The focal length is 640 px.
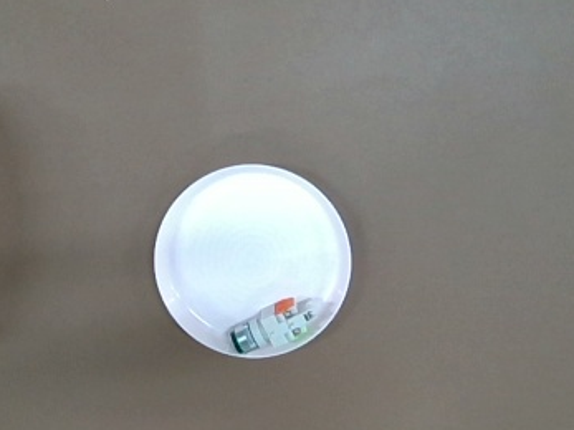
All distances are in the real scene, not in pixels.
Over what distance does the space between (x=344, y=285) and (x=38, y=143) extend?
0.32 meters

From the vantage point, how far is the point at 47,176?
606 mm

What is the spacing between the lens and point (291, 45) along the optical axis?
1.933ft

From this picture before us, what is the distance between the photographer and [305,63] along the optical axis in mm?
591

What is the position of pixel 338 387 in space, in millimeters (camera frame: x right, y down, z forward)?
(50, 170, 630)

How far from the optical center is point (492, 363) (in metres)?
0.62

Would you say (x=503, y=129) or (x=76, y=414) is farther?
(x=76, y=414)

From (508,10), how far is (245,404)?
17.48 inches

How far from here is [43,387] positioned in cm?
63.4

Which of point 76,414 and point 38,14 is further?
point 76,414

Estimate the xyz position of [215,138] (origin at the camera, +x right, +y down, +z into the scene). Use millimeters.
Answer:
(-67, -72, 600)

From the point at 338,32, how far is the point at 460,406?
37.6 cm

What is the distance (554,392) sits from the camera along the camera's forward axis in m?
0.63

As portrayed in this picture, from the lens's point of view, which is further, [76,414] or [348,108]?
[76,414]

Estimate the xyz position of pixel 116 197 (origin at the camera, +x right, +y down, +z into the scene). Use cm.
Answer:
(-16.4, -1.7, 60.8)

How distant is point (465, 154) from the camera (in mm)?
600

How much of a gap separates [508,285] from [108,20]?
0.45 m

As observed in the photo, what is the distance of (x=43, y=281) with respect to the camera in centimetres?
62.0

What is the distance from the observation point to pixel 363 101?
59.5 centimetres

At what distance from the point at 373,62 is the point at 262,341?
0.910 feet

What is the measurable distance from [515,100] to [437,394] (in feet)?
0.94
